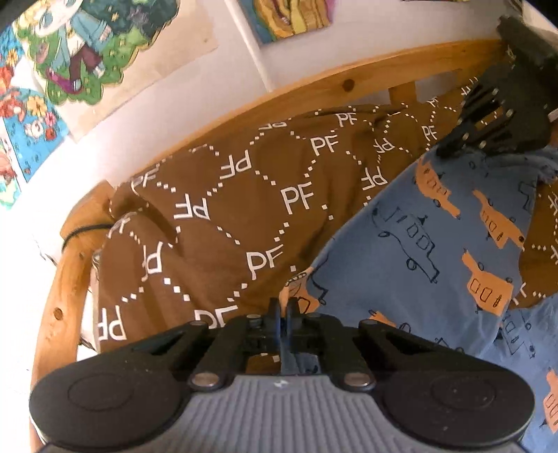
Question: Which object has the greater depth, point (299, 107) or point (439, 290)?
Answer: point (299, 107)

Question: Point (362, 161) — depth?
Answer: about 27.2 centimetres

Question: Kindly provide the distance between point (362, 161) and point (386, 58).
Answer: about 20.2 centimetres

